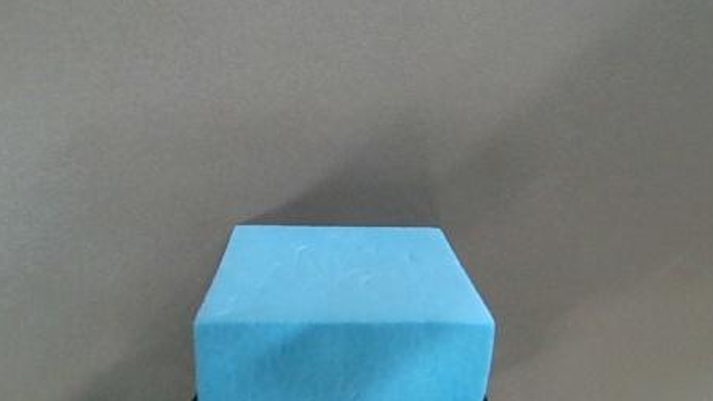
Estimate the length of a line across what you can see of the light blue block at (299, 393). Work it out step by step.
True span ≈ 5.8 cm
Edge pixels: (199, 393), (485, 393)
Span in pixels = 485 - 199 = 286 px
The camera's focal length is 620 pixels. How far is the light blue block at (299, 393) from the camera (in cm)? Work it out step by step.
Distance = focal length × true span / span in pixels = 620 × 5.8 / 286 = 12.6 cm
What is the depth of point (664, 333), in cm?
19.5
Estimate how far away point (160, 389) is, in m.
0.183
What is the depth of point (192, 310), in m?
0.179
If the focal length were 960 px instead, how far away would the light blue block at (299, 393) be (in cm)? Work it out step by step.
Distance = focal length × true span / span in pixels = 960 × 5.8 / 286 = 19.5 cm
